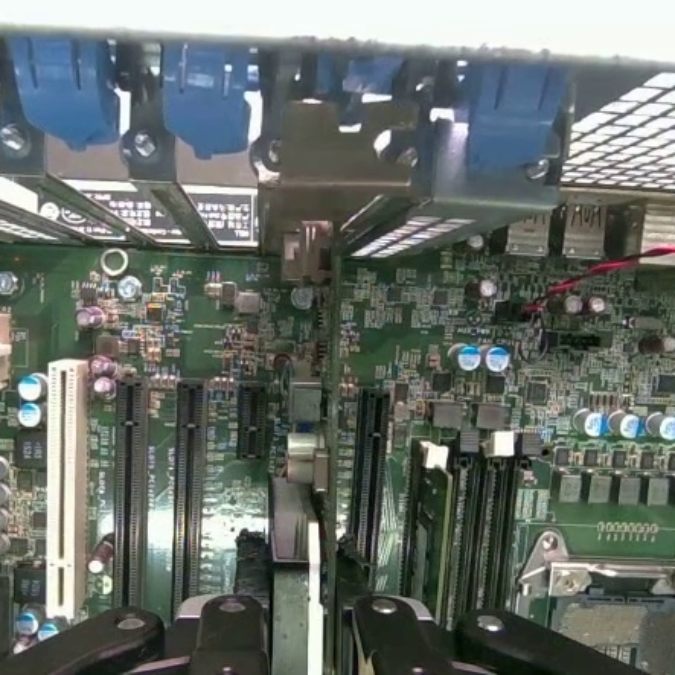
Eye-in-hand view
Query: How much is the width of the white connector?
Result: 0.013 meters
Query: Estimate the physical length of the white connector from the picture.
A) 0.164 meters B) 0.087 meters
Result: B) 0.087 meters
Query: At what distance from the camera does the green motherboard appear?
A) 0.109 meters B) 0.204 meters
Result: B) 0.204 meters
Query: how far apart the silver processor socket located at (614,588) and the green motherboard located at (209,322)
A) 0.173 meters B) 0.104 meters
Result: A) 0.173 meters
